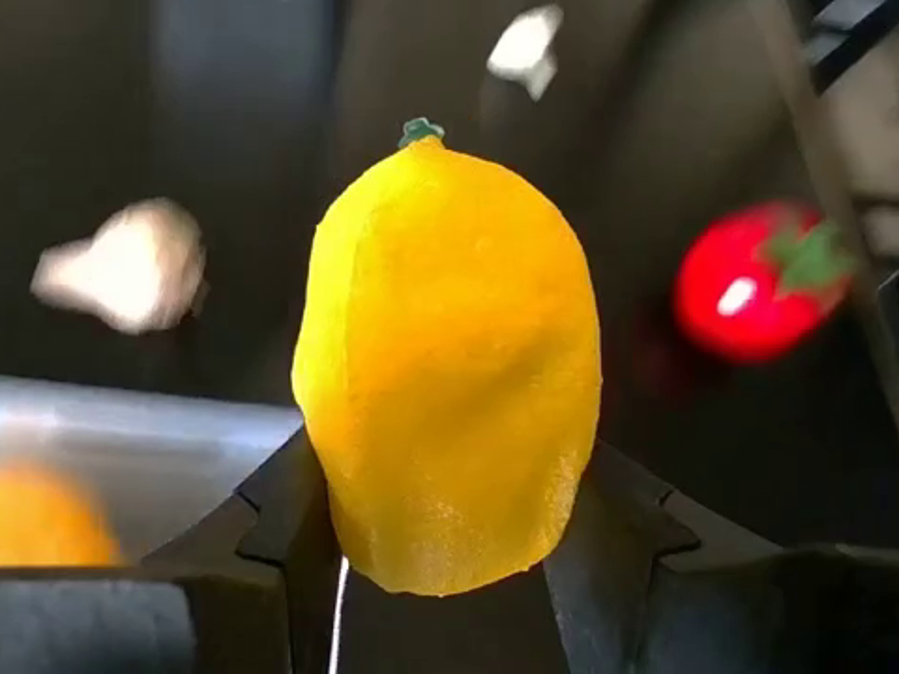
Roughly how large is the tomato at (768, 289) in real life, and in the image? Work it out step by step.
Real size ≈ 6.4 cm
Edge pixels: (707, 228), (809, 330)
Apparent size = √((809 − 707)² + (330 − 228)²) = 144 px
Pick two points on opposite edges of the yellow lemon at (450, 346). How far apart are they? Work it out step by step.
Real size ≈ 6.0 cm
Edge pixels: (423, 592), (471, 157)
Apparent size = √((471 − 423)² + (592 − 157)²) = 438 px
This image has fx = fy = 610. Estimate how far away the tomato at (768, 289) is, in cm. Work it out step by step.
Depth = focal length × real size / apparent size = 610 × 6.4 / 144 = 27.1 cm
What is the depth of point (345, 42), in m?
0.363
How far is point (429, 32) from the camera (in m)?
0.380
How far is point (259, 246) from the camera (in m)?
0.296
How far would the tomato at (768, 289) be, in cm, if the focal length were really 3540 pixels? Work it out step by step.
Depth = focal length × real size / apparent size = 3540 × 6.4 / 144 = 157.3 cm
